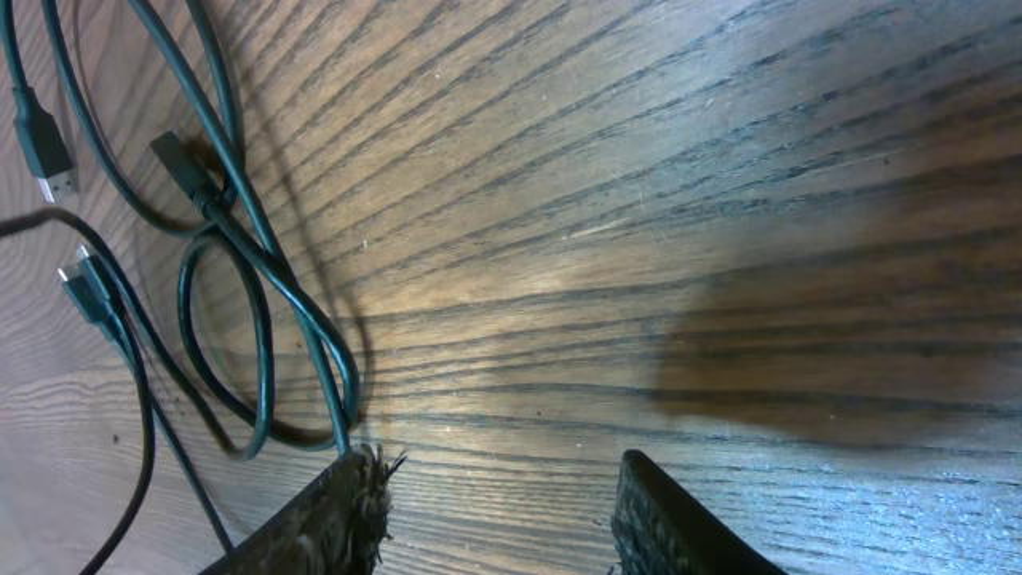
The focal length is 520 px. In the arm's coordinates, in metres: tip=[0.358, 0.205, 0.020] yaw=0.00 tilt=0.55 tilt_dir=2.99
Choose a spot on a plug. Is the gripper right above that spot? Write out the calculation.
Plug: at (40, 141)
Where the gripper would land: (573, 399)
Offset right in the image ~ -0.248 m
Offset up in the image ~ 0.046 m
Image right, in the arm's axes = (cos(yaw), sin(yaw)) = (cos(0.00), sin(0.00)) = (1.000, 0.000)
Image up, in the arm's axes = (-sin(yaw), cos(yaw)) = (0.000, 1.000)
Move = offset right * image right + offset up * image up = -0.248 * (1.000, 0.000) + 0.046 * (0.000, 1.000) = (-0.248, 0.046) m
Target = tip + move = (0.358, 0.205) + (-0.248, 0.046) = (0.110, 0.251) m
Length of the move = sqrt((-0.248)**2 + 0.046**2) = 0.252 m
Lined up (within 0.02 m)? 0.252 >= 0.02, so no
